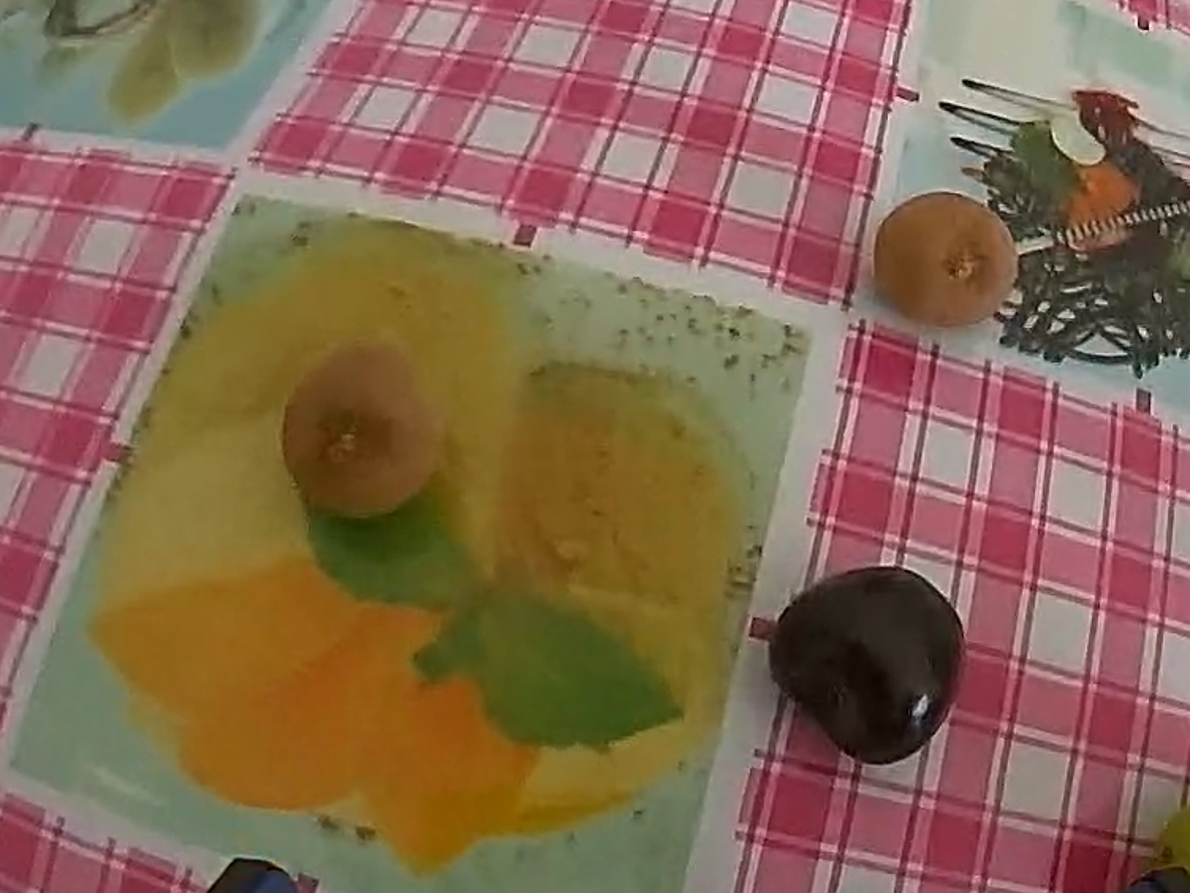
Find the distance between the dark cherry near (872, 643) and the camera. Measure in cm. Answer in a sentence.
The dark cherry near (872, 643) has a depth from the camera of 13.4 cm.

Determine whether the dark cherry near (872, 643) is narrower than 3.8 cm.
Yep.

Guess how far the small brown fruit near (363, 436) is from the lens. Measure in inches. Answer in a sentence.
The z-distance from the camera to the small brown fruit near (363, 436) is 5.2 in.

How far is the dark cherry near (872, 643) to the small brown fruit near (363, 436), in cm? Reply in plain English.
Straight-line distance, the dark cherry near (872, 643) to the small brown fruit near (363, 436): 7.8 cm.

